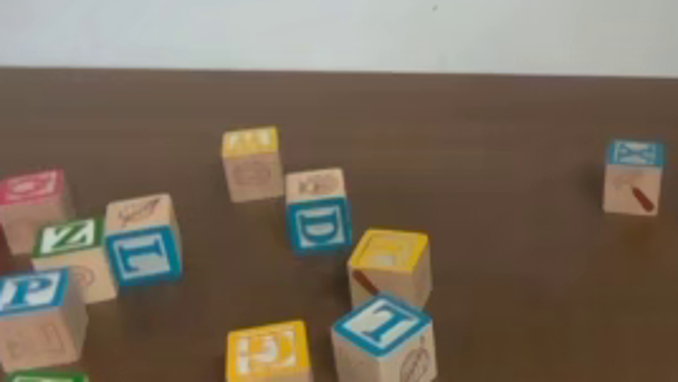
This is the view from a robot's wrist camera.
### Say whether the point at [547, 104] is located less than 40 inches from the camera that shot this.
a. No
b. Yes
b

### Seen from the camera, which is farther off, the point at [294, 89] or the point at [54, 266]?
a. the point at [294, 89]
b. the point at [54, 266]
a

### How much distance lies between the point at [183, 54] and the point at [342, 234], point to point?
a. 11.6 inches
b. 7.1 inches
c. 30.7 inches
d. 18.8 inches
a

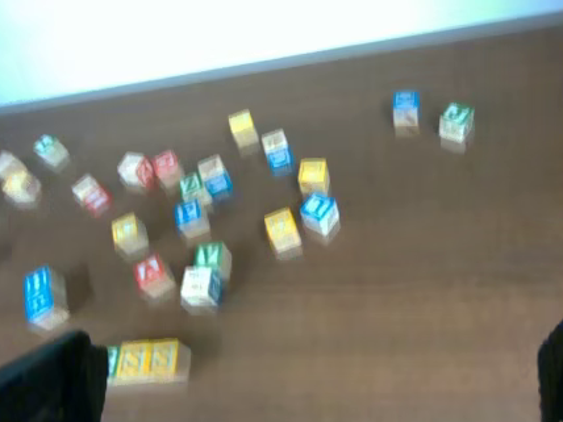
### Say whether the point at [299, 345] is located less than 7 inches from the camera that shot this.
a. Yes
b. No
b

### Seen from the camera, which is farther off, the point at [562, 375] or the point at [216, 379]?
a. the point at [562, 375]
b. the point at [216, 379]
b

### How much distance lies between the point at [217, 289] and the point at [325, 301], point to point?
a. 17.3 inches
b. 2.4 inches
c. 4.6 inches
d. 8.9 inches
c

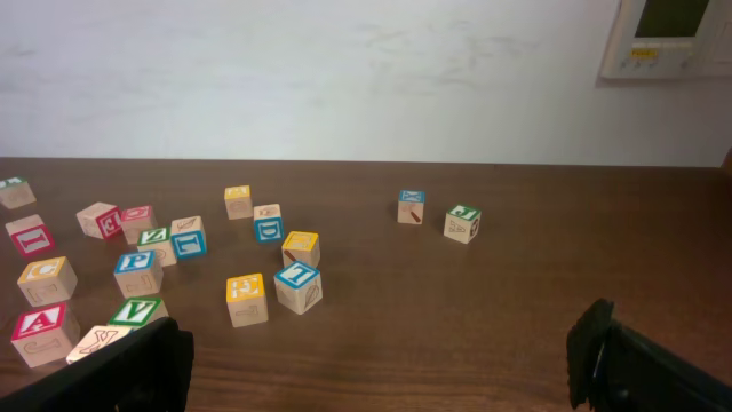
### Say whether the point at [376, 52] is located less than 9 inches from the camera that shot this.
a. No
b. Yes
a

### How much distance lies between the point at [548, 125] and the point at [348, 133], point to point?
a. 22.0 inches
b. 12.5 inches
b

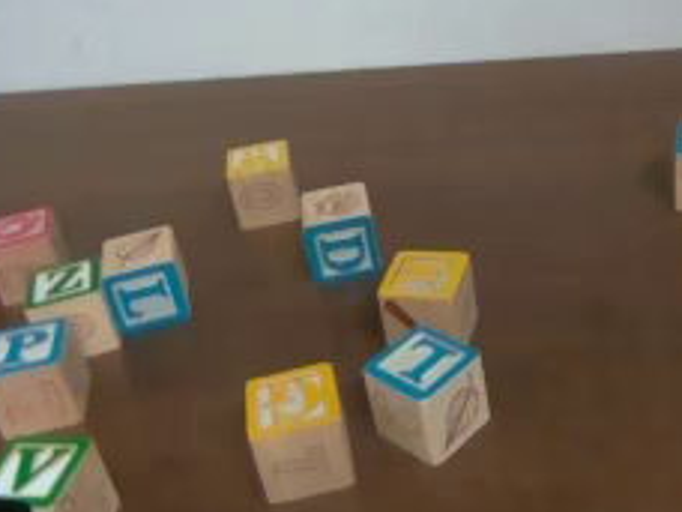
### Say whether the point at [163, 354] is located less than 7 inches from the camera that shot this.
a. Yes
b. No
b

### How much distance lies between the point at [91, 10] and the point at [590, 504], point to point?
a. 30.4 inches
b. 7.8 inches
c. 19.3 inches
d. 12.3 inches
c

